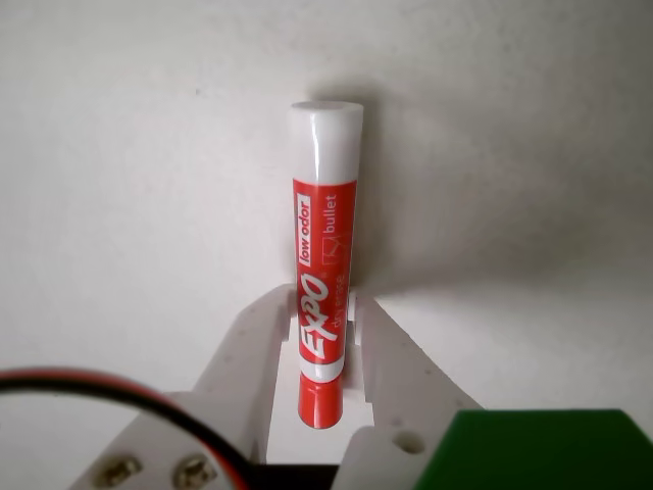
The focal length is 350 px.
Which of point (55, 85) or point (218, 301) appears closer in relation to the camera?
point (55, 85)

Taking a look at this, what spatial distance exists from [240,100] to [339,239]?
0.06m

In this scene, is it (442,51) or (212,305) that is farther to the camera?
(212,305)

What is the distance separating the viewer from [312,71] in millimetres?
107

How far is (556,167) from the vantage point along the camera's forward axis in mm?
108

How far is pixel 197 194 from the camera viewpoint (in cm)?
13.3

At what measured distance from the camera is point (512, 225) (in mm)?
118

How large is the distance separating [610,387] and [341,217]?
13.6 centimetres

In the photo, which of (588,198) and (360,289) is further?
(360,289)

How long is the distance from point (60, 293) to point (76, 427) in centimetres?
11.1

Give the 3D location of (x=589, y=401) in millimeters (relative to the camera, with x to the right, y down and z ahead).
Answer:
(113, 65, 151)

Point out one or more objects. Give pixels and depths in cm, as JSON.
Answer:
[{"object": "red marker", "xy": [323, 277], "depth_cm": 12.3}]

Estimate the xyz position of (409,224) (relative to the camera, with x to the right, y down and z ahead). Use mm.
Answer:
(30, -9, 124)

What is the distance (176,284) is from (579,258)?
155 mm

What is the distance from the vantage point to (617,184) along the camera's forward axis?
4.23 inches

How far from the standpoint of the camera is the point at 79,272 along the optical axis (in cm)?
15.8

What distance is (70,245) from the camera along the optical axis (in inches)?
5.98

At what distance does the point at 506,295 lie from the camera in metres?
0.13
